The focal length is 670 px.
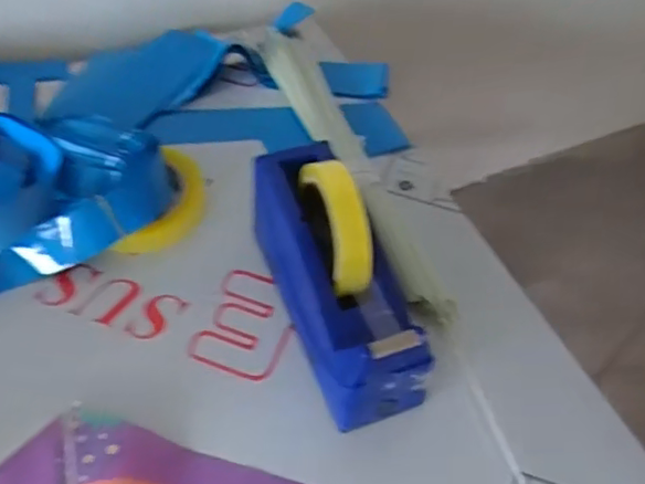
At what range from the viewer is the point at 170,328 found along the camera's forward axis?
531 mm

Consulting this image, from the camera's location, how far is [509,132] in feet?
4.68

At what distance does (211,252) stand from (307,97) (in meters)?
0.22

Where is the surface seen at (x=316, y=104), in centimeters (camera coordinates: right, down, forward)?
(-0.6, -14.3, 69.7)

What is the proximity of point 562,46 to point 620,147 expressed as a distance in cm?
27.1

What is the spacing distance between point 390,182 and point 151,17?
79.0 centimetres

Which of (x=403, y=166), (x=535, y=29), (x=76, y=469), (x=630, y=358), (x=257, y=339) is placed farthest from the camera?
(x=535, y=29)

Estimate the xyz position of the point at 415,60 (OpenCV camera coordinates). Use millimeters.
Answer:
(199, -387, 1424)

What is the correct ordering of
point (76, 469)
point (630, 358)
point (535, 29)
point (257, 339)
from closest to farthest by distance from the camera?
point (76, 469)
point (257, 339)
point (630, 358)
point (535, 29)

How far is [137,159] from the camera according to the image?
58.3 centimetres

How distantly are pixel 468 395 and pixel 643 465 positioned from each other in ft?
0.43

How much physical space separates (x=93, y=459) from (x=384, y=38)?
1150 mm

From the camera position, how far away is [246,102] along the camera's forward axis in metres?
0.71

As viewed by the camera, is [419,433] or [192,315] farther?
[192,315]

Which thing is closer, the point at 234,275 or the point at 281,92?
the point at 234,275

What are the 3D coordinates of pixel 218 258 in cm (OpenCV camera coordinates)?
(-9.0, 1.4, 57.8)

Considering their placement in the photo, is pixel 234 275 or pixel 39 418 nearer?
pixel 39 418

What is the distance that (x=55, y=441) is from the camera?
1.524 feet

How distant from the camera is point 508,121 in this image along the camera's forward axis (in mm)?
1432

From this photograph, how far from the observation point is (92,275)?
1.831 ft

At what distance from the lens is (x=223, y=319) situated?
21.20 inches

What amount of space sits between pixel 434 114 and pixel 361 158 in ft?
2.75

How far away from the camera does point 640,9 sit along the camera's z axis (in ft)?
4.39
